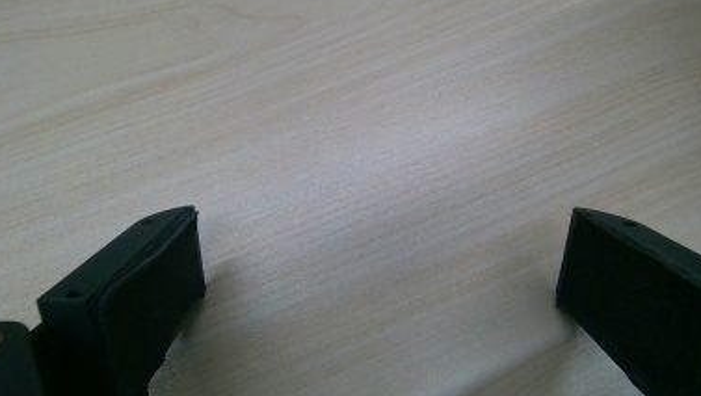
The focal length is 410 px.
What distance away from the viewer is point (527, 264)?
0.10 meters

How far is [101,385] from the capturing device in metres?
0.06

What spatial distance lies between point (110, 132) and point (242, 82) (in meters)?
0.04

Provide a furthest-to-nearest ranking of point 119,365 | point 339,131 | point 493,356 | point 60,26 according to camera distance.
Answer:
point 60,26 → point 339,131 → point 493,356 → point 119,365

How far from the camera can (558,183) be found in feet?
0.38

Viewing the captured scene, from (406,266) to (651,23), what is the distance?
13.0 cm

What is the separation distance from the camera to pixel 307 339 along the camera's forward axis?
95mm

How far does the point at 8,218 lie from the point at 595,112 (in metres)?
0.17

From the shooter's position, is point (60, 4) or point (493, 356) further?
point (60, 4)

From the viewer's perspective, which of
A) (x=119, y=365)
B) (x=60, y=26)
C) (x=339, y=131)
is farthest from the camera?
(x=60, y=26)

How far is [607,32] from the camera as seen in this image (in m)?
0.14

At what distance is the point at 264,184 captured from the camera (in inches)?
4.50

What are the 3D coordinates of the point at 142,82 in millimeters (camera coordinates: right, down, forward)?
(-68, -38, 132)

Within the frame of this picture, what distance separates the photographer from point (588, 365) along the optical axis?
0.306 feet

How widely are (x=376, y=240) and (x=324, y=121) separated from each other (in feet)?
0.14

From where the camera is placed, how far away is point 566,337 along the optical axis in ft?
0.32

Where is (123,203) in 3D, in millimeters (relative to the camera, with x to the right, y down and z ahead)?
(-63, 2, 111)

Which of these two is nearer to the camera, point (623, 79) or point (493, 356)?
point (493, 356)

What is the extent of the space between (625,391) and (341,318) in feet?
0.22

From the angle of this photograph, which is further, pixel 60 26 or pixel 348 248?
pixel 60 26

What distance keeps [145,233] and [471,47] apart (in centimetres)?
11.9

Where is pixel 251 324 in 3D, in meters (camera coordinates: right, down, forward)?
(-0.024, 0.031, 0.097)

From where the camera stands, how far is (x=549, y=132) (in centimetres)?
12.4
